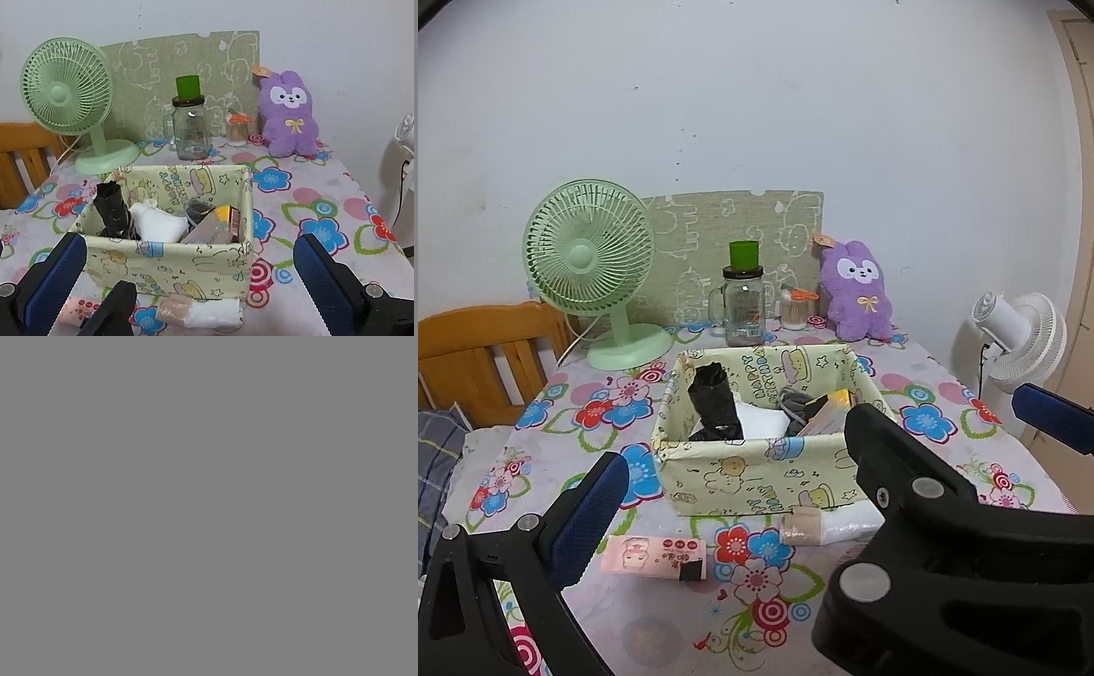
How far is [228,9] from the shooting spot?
55.3 centimetres

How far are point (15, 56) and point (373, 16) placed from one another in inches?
42.77

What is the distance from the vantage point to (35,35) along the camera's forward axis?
56.5cm

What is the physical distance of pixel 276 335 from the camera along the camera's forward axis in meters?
0.225

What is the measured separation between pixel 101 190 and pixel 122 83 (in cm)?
49.1

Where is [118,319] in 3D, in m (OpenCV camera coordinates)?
(-0.032, 0.057, 0.081)

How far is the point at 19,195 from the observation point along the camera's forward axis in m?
0.810

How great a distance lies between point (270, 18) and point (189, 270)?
60.3 cm

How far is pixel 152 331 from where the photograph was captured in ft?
0.783

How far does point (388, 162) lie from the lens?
2.426 feet

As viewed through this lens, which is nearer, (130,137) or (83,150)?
(83,150)

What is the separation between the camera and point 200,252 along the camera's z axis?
0.744ft

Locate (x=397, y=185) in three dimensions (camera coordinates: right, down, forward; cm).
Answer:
(72.6, 7.1, 78.3)

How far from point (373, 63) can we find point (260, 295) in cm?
69.4

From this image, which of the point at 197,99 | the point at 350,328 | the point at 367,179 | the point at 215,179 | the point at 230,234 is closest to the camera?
the point at 350,328

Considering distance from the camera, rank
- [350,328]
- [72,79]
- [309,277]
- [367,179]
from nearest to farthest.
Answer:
[350,328], [309,277], [72,79], [367,179]

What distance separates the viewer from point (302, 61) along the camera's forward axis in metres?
0.610

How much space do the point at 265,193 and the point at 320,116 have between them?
1.202 feet

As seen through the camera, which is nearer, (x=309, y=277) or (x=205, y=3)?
(x=309, y=277)

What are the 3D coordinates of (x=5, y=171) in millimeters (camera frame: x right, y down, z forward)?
(-762, 19, 758)

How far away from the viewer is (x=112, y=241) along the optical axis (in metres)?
0.234

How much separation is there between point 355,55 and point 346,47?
0.119ft

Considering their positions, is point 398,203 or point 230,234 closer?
point 230,234
